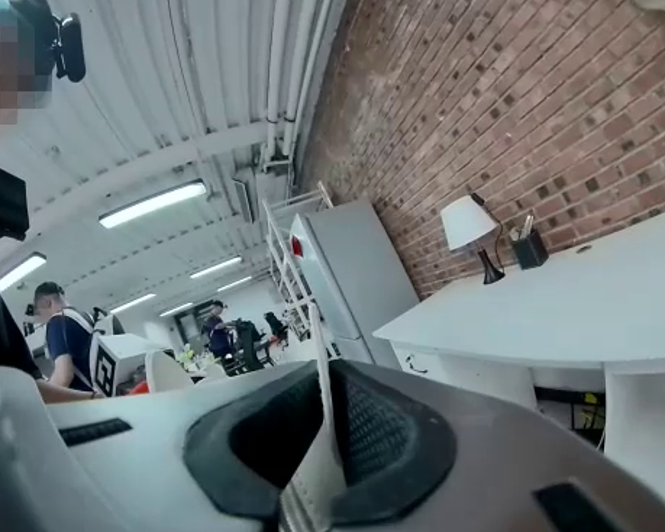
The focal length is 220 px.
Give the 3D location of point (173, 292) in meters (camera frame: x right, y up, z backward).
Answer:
(-3.436, -0.597, -4.078)

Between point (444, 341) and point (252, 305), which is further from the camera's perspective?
point (252, 305)

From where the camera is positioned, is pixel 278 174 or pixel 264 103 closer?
pixel 264 103

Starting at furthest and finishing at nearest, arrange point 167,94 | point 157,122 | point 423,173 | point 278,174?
point 278,174 → point 157,122 → point 167,94 → point 423,173

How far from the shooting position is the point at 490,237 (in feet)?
2.94

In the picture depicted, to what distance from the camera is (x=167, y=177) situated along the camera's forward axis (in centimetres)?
206.7

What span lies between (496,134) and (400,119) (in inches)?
21.84

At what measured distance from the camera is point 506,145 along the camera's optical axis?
2.160ft

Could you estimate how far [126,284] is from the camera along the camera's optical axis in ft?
12.01

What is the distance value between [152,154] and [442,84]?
8.149 feet

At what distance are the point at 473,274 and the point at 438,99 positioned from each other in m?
0.90

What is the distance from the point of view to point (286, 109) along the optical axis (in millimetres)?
1624

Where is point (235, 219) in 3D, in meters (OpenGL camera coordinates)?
(-1.770, 0.838, -3.714)

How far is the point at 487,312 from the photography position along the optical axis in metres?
0.59

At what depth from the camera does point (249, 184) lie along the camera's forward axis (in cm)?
260.8

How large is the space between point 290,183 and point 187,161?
4.346 feet

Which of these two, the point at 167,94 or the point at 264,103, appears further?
the point at 264,103

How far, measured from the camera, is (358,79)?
1.15 meters

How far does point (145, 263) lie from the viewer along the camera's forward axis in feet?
11.30

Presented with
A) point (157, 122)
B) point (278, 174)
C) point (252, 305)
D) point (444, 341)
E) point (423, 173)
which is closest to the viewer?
point (444, 341)

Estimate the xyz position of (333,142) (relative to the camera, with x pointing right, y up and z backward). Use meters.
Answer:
(0.017, 1.072, -1.735)

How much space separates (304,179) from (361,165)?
50.26 inches

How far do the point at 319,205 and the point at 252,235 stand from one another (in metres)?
2.62
